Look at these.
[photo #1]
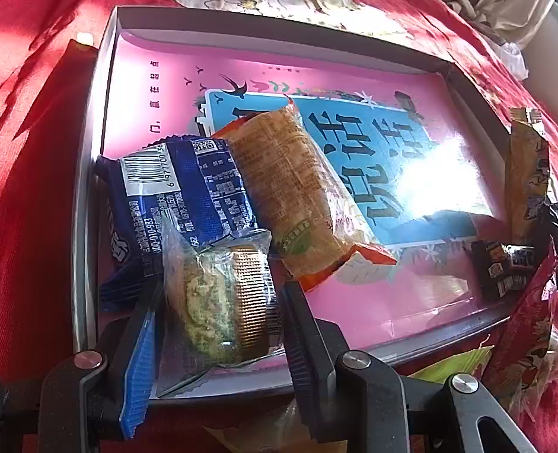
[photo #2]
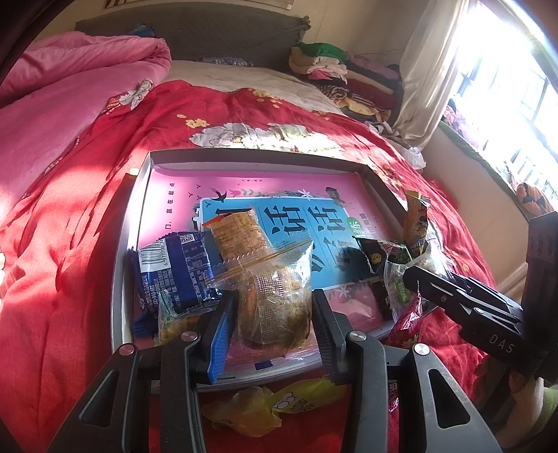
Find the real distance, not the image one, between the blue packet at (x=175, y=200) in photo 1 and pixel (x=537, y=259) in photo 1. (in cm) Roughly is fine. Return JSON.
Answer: {"estimate_cm": 23}
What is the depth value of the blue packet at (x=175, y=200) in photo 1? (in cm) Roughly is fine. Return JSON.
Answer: {"estimate_cm": 13}
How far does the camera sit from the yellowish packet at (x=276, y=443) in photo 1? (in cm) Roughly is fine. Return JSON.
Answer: {"estimate_cm": 11}
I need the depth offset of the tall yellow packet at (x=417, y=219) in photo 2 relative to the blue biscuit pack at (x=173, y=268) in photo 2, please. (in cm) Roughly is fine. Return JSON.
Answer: {"estimate_cm": 8}
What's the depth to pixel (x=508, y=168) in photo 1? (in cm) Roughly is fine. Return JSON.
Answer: {"estimate_cm": 23}
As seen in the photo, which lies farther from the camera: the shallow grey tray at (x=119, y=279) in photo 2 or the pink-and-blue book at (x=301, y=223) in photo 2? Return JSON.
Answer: {"estimate": "pink-and-blue book"}
